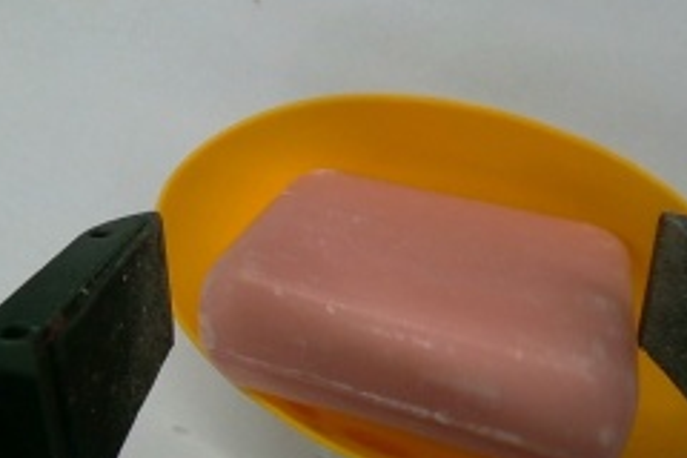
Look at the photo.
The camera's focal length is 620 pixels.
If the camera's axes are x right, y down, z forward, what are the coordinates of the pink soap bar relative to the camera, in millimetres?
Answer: (11, 14, 106)
